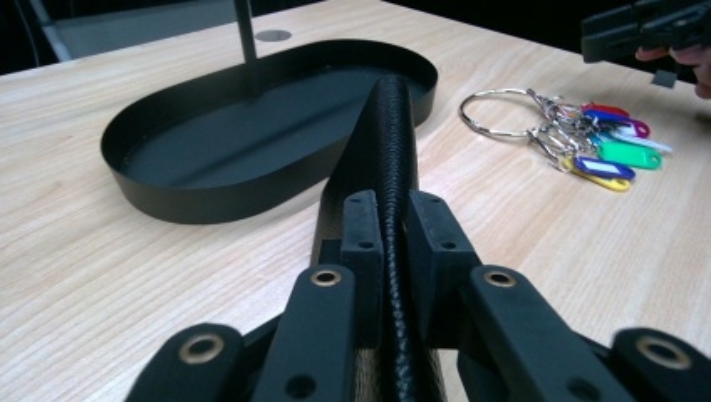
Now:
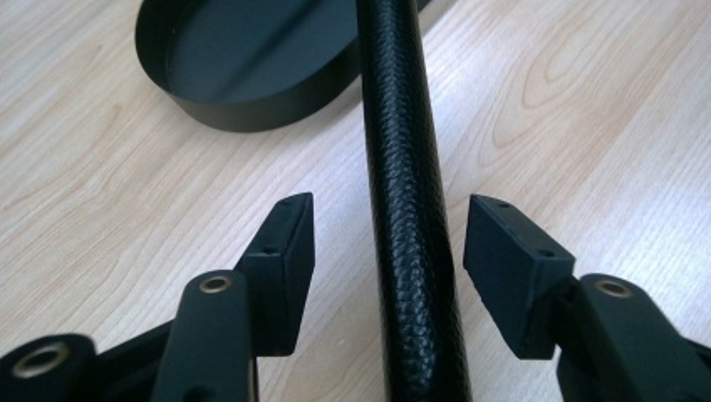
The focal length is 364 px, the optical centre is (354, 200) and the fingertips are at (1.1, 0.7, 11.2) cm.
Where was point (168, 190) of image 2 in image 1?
[71, 262]
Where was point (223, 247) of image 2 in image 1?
[105, 328]
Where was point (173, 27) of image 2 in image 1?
[145, 134]
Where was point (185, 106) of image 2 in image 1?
[128, 191]
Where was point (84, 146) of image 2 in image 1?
[2, 210]
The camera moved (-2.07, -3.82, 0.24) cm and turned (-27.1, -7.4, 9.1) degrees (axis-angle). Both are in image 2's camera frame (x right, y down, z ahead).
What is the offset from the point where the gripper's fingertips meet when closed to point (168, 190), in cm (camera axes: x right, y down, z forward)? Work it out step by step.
Match in image 1: (71, 262)
Lens distortion: small
Without the rotation = (71, 262) rotated by (27.1, 7.4, -9.1) degrees = (137, 127)
Parallax in y = 127 - 190 = -63 px
Pixels from centre = 127 - 200 = -73 px
Depth = (focal length * move down - pixels from centre * move ahead) / parallax = (364 * (-3.82) - (-73) * 0.24) / (-63) = (-1390.48 - (-17.52)) / (-63) = -1372.96 / (-63) = 21.8 cm
Right of the camera = (x - centre x) * depth / focal length = (168 - 354) * 21.8 / 364 = -11.1 cm
Down from the camera = (y - centre y) * depth / focal length = (190 - 200) * 21.8 / 364 = -0.6 cm
Offset = (right, down, depth) - fingertips = (-11.1, -0.6, 21.8) - (1.1, 0.7, 11.2) = (-12.2, -1.3, 10.6) cm
Between the fingers? no
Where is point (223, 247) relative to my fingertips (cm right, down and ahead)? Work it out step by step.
Match in image 1: (105, 328)
Lens distortion: small
Without the rotation = (105, 328) rotated by (27.1, 7.4, -9.1) degrees = (189, 178)
Parallax in y = 178 - 247 = -69 px
Pixels from centre = 178 - 200 = -22 px
Depth = (focal length * move down - pixels from centre * move ahead) / parallax = (364 * (-3.82) - (-22) * 0.24) / (-69) = (-1390.48 - (-5.28)) / (-69) = -1385.2 / (-69) = 20.1 cm
Right of the camera = (x - centre x) * depth / focal length = (223 - 354) * 20.1 / 364 = -7.2 cm
Down from the camera = (y - centre y) * depth / focal length = (247 - 200) * 20.1 / 364 = 2.6 cm
Offset = (right, down, depth) - fingertips = (-7.2, 2.6, 20.1) - (1.1, 0.7, 11.2) = (-8.3, 1.9, 8.9) cm
Between the fingers? no
